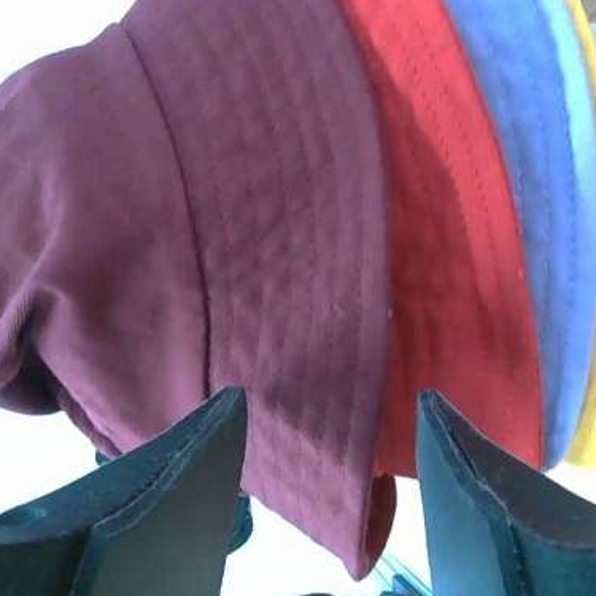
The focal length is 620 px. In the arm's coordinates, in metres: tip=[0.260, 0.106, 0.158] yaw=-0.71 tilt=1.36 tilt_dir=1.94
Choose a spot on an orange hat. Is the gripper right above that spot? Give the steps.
Orange hat: pixel (464, 337)
Where the gripper would land: (534, 379)
Gap right in the picture ≈ -0.011 m
Gap up in the picture ≈ 0.009 m
Picture right, in the arm's axes = (cos(yaw), sin(yaw)) = (cos(-0.71), sin(-0.71)) = (0.758, -0.652)
Picture up, in the arm's axes = (-sin(yaw), cos(yaw)) = (0.652, 0.758)
Move = gap right × picture right + gap up × picture up = -0.011 × (0.758, -0.652) + 0.009 × (0.652, 0.758) = (-0.002, 0.014) m
Goal = tip + move = (0.260, 0.106) + (-0.002, 0.014) = (0.258, 0.120) m
Length of the move = √((-0.002)² + 0.014²) = 0.014 m
Lined up (within 0.02 m)? 0.014 < 0.02, so yes
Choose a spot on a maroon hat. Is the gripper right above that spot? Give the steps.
Maroon hat: pixel (150, 231)
Where the gripper would land: (534, 379)
Gap right in the picture ≈ -0.041 m
Gap up in the picture ≈ 0.034 m
Picture right, in the arm's axes = (cos(yaw), sin(yaw)) = (cos(-0.71), sin(-0.71)) = (0.758, -0.652)
Picture up, in the arm's axes = (-sin(yaw), cos(yaw)) = (0.652, 0.758)
Move = gap right × picture right + gap up × picture up = -0.041 × (0.758, -0.652) + 0.034 × (0.652, 0.758) = (-0.009, 0.053) m
Goal = tip + move = (0.260, 0.106) + (-0.009, 0.053) = (0.251, 0.159) m
Length of the move = √((-0.009)² + 0.053²) = 0.054 m
Lined up (within 0.02 m)? 0.054 ≥ 0.02, so no
